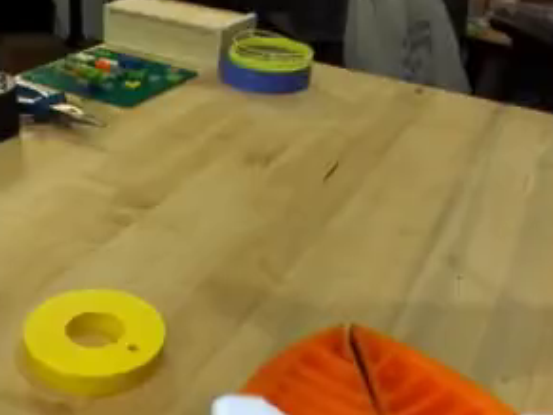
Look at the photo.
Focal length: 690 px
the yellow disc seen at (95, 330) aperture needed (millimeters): 83
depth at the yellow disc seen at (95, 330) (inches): 17.7
